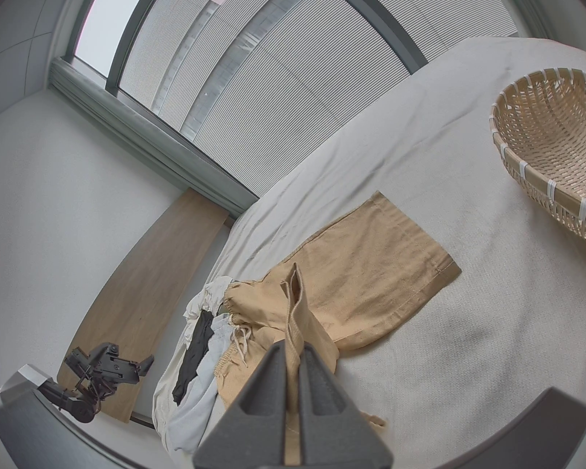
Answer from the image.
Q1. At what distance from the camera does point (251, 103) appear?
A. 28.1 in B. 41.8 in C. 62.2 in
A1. B

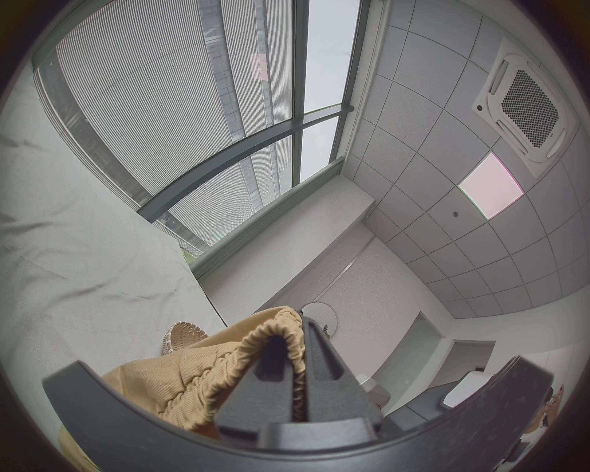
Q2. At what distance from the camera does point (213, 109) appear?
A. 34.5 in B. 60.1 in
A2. A

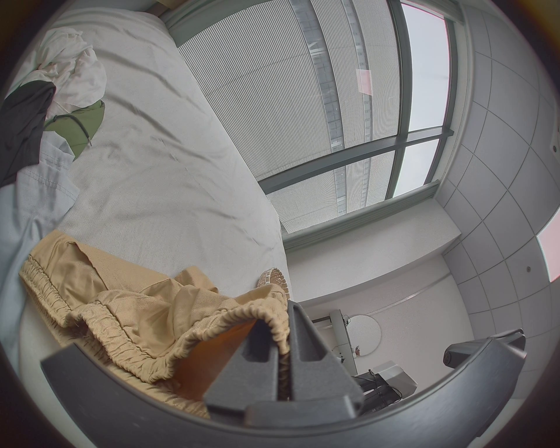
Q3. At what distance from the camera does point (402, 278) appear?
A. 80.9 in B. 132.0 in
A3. A

